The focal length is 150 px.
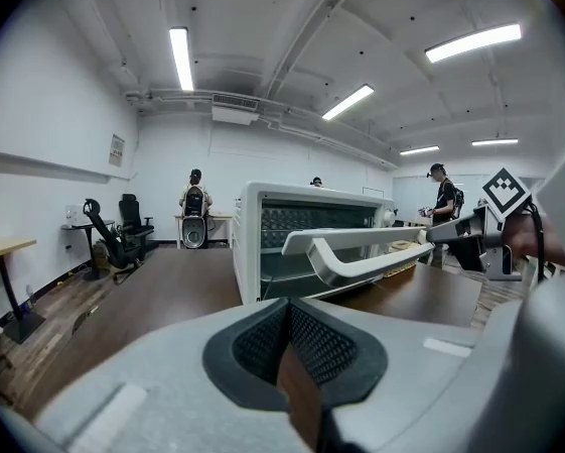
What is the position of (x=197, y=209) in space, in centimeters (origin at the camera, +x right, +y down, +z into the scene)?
(-123.8, -24.9, 206.2)

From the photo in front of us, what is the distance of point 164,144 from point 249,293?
13.358ft

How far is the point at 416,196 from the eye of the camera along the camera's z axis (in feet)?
13.388

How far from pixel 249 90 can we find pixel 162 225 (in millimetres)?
3548

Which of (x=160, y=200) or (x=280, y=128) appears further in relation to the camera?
(x=280, y=128)

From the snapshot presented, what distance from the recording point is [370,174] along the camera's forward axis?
4783 millimetres

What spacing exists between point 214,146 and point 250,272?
147.80 inches

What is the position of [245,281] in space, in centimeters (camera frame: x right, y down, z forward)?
(-6.8, 10.1, 26.3)

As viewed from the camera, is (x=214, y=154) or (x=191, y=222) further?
(x=214, y=154)

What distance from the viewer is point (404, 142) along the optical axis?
13.412 ft

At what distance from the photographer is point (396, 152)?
14.944ft

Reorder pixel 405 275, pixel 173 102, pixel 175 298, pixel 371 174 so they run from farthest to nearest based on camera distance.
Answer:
pixel 371 174 → pixel 173 102 → pixel 405 275 → pixel 175 298

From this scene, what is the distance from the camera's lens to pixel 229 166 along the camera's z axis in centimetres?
329.5

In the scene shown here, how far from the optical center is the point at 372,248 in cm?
38.5

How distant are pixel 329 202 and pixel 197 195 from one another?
2216 millimetres

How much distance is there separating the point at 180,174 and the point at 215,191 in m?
0.878

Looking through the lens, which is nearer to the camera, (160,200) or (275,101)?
(275,101)

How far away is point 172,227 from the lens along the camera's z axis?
3026mm

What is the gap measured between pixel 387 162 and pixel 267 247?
230.58 inches

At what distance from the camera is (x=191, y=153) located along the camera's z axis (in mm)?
2962

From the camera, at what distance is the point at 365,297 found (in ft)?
1.196

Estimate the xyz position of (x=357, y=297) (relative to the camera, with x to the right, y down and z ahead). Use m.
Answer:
(0.203, 0.194, 0.368)

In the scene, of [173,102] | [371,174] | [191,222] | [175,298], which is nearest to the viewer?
[175,298]
